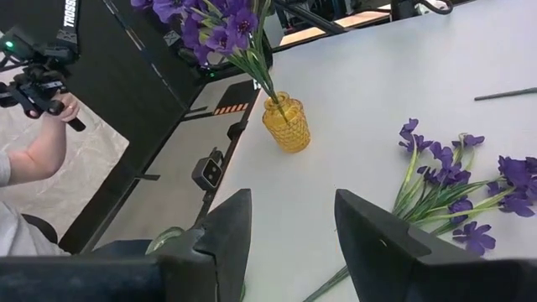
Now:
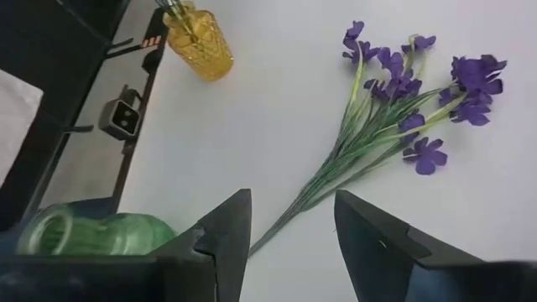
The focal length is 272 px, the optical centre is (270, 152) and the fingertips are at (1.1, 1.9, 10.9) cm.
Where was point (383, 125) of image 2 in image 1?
[434, 205]
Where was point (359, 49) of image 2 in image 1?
[414, 141]
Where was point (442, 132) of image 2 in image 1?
[490, 218]
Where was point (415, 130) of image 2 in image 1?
[464, 213]
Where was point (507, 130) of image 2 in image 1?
out of view
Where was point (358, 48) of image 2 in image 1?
[413, 139]
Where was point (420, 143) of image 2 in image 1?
[469, 226]
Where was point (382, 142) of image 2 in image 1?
[433, 219]
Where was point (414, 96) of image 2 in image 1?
[463, 184]
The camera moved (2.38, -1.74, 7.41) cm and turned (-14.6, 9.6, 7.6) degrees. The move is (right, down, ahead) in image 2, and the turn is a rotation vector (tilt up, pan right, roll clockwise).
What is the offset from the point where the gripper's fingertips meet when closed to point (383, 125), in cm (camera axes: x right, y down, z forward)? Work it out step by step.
Match in image 1: (434, 205)
Lens distortion: small
Without the rotation = (434, 205) rotated by (14.6, -9.6, -7.6) degrees = (377, 116)
Disparity in y = 116 − 125 = -9 px, too small to triangulate
Depth by eye ≈ 27.2 cm
Right of the camera = (x − centre x) × depth ÷ focal length = (383 − 270) × 27.2 ÷ 272 = 11.3 cm
Down from the camera = (y − centre y) × depth ÷ focal length = (125 − 152) × 27.2 ÷ 272 = -2.7 cm
From the fingertips = (right, down, depth) − fingertips = (11.3, -2.7, 27.2) − (1.1, 1.9, 10.9) = (10.2, -4.6, 16.3) cm
Would closing now pinch that exact spot? no
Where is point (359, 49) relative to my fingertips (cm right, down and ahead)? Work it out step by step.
Match in image 1: (414, 141)
Lens distortion: small
Without the rotation = (414, 141) rotated by (14.6, -9.6, -7.6) degrees = (358, 57)
Disparity in y = 57 − 49 = 8 px, too small to triangulate
Depth by eye ≈ 31.5 cm
Right of the camera = (x − centre x) × depth ÷ focal length = (359 − 270) × 31.5 ÷ 272 = 10.3 cm
Down from the camera = (y − centre y) × depth ÷ focal length = (49 − 152) × 31.5 ÷ 272 = -11.9 cm
From the fingertips = (right, down, depth) − fingertips = (10.3, -11.9, 31.5) − (1.1, 1.9, 10.9) = (9.2, -13.8, 20.6) cm
Would closing now pinch that exact spot? no
